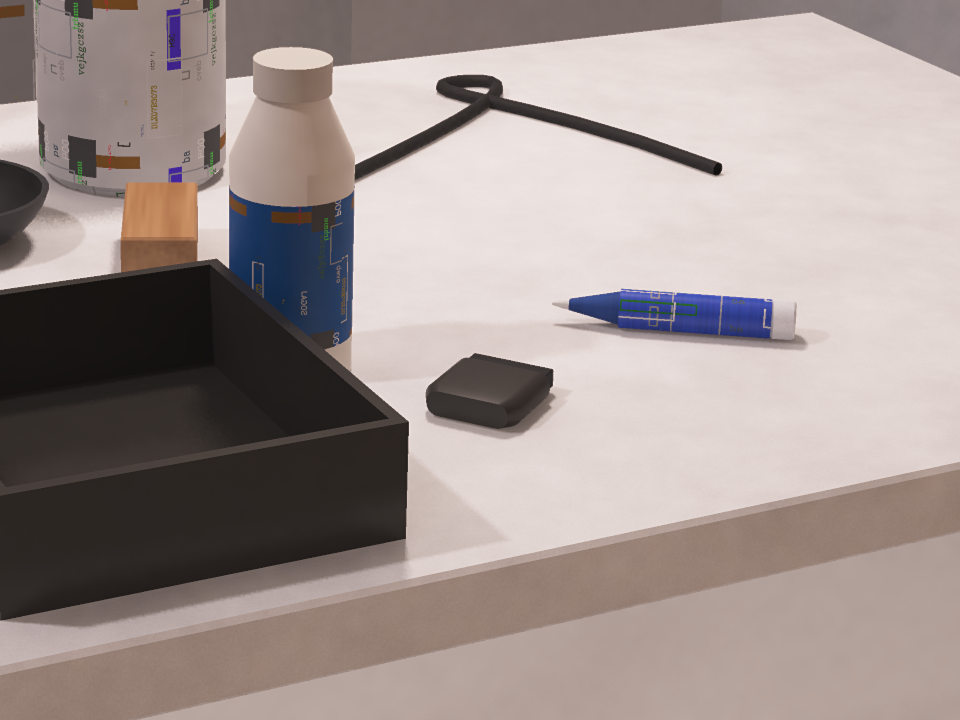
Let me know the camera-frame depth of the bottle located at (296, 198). roughly 97.9 cm
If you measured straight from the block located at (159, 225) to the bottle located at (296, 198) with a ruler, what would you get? roughly 13.6 cm
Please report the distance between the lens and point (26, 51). roughly 344.5 cm
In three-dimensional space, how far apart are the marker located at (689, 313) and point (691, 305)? roughly 0.3 cm
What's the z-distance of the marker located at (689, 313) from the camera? roughly 106.7 cm
